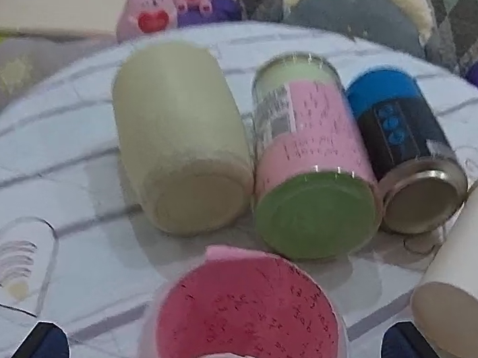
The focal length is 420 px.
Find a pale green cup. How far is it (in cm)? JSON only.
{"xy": [181, 149], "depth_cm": 20.0}
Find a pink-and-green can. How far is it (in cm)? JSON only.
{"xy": [309, 166], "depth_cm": 18.9}
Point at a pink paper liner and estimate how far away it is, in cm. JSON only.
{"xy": [243, 310], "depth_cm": 15.9}
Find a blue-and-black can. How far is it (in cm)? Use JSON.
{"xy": [407, 149], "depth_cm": 21.5}
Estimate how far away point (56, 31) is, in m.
1.05
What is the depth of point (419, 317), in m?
0.19
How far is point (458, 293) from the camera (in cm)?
15.9
